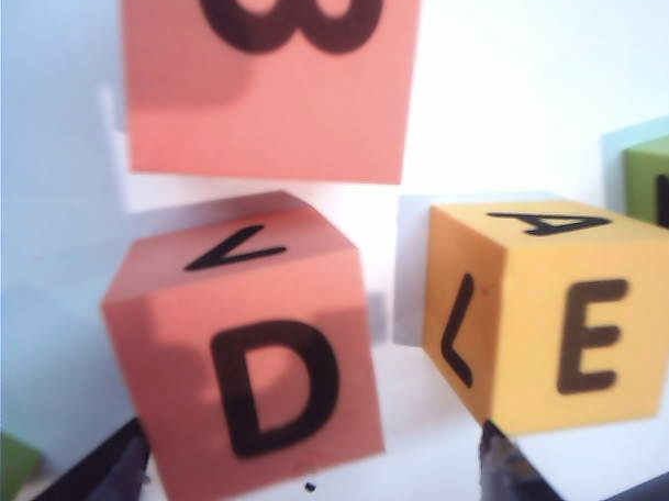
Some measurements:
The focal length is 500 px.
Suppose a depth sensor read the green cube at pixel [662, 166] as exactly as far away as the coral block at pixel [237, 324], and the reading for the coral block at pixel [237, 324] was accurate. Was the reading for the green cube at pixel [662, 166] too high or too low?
too low
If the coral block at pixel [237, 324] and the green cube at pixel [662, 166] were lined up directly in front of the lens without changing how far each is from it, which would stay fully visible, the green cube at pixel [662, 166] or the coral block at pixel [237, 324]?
the coral block
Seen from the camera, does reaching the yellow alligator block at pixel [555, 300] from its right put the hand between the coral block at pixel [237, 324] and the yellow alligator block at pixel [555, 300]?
no
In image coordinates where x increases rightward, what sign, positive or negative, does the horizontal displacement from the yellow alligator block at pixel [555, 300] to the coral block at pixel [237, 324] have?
negative
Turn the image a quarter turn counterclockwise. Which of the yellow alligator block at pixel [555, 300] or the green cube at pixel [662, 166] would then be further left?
the green cube
